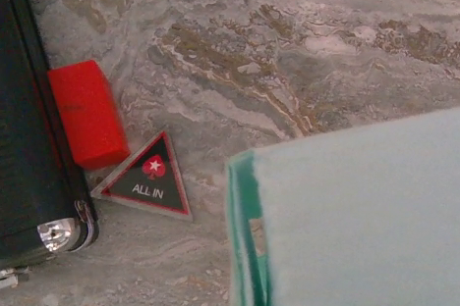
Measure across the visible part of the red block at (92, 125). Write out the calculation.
Real size ≈ 6.5 cm
Edge pixels: (73, 64), (105, 167)
Size in pixels = √((105 - 73)² + (167 - 64)²) = 108 px
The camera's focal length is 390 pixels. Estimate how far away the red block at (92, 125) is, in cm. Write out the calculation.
Distance from the camera = focal length × real size / size in pixels = 390 × 6.5 / 108 = 23.5 cm
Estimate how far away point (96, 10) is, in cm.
26.9
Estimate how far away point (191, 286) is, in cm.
26.1
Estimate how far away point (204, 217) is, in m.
0.266
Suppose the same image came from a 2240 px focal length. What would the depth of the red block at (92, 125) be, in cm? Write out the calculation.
Distance from the camera = focal length × real size / size in pixels = 2240 × 6.5 / 108 = 134.8 cm
